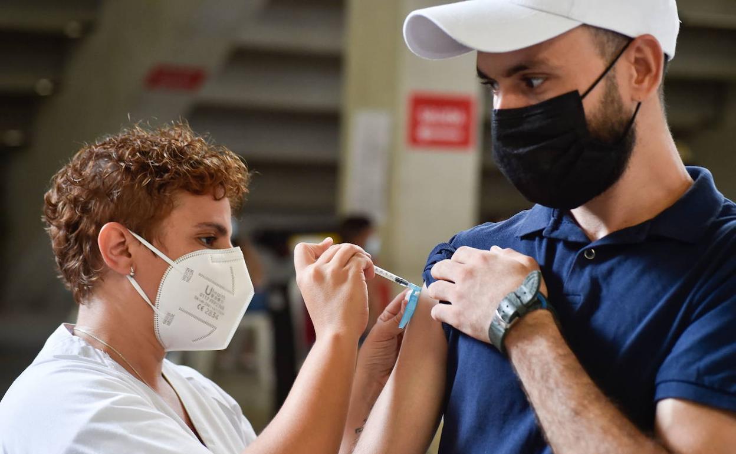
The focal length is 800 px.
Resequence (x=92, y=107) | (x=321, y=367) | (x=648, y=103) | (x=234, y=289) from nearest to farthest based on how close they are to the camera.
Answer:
(x=648, y=103), (x=321, y=367), (x=234, y=289), (x=92, y=107)

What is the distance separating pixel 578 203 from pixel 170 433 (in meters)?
0.80

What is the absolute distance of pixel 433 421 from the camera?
135cm

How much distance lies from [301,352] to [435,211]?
117cm

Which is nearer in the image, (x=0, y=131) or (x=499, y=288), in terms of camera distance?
(x=499, y=288)

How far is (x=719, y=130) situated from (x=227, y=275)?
6.83 metres

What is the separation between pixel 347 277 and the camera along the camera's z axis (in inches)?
57.4

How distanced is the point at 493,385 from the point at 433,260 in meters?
0.28

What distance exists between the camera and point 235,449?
5.79 ft

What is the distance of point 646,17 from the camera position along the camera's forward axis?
45.5 inches

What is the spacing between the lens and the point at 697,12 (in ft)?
17.3

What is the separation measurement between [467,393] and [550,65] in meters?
0.51

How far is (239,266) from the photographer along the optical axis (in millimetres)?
1778

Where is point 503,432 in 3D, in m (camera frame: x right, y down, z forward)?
(0.20, 0.30, 1.19)

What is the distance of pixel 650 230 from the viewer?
1147 millimetres

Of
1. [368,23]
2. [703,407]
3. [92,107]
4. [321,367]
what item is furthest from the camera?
[92,107]

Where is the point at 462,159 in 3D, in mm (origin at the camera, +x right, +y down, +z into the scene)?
(553, -395, 4684)

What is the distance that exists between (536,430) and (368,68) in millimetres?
3742

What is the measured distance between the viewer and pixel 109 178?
5.37ft

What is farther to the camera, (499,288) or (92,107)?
(92,107)

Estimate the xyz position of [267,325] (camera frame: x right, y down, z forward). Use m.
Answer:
(-0.76, 0.74, 6.03)

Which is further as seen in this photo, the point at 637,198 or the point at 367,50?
the point at 367,50

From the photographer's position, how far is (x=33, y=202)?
684 centimetres
